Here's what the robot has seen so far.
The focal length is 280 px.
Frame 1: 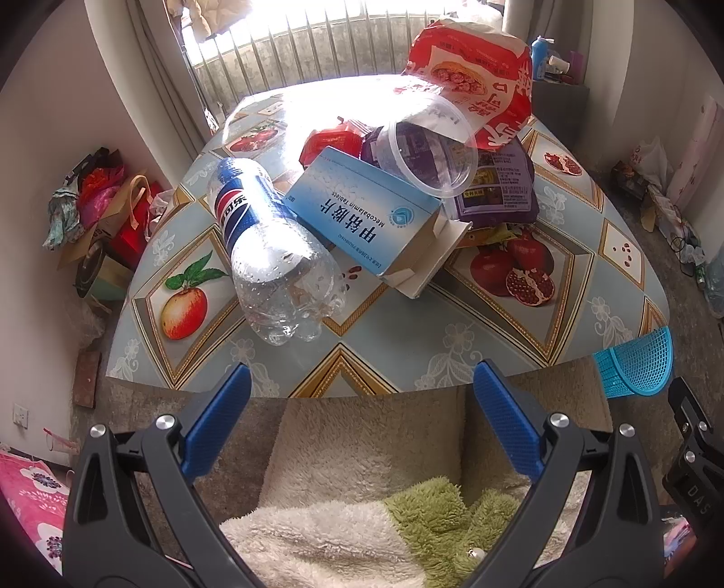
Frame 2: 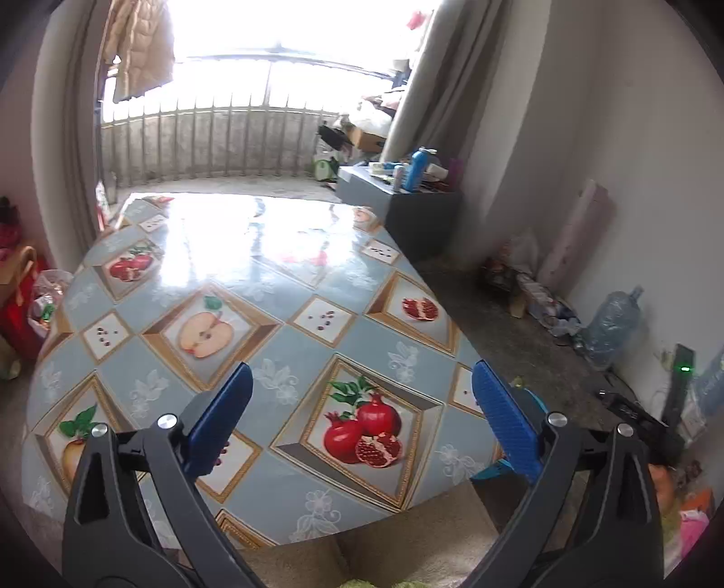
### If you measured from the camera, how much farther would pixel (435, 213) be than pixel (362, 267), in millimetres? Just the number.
830

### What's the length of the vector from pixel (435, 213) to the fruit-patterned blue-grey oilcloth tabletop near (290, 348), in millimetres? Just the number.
1154

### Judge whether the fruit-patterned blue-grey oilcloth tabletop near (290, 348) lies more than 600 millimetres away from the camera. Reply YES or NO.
NO

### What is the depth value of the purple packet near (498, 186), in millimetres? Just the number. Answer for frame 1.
200

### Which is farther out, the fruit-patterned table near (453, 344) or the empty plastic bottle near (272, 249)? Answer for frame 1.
fruit-patterned table

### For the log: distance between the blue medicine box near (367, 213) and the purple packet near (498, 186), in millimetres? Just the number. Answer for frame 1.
113

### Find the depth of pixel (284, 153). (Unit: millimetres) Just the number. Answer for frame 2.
2089

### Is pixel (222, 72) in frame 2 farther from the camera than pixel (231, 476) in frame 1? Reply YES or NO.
YES

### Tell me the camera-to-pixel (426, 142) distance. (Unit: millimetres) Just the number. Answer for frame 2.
1362

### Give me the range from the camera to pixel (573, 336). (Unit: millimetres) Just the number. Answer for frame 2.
1171

